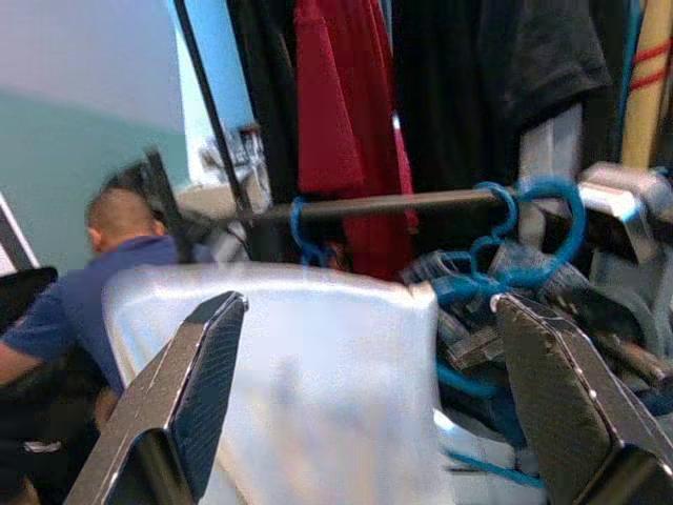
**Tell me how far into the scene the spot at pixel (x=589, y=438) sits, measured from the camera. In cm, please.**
7.1 centimetres

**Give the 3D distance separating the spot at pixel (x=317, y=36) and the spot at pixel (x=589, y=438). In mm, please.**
560 millimetres

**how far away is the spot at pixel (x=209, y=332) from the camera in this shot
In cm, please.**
8.6 centimetres

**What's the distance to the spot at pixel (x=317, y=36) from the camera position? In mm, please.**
537 millimetres

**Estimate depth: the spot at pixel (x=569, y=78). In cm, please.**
46.7 centimetres

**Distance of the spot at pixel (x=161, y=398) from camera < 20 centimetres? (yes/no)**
yes

